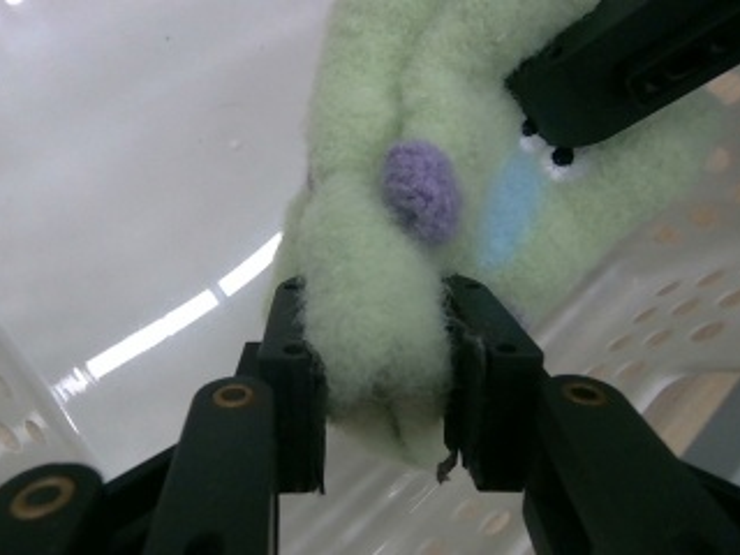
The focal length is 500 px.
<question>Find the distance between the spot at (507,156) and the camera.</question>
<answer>The camera is 8.9 cm from the spot at (507,156).</answer>
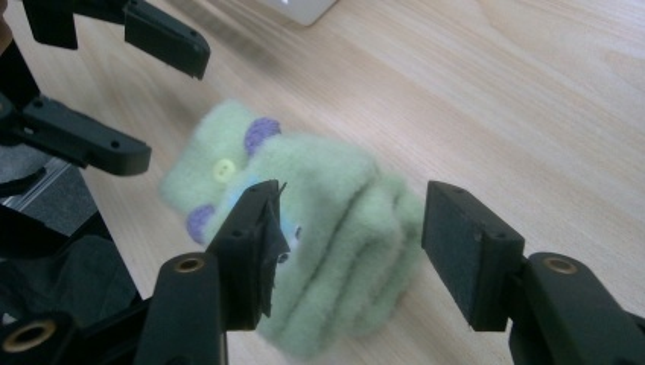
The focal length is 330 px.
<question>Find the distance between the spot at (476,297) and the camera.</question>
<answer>The camera is 7.6 cm from the spot at (476,297).</answer>
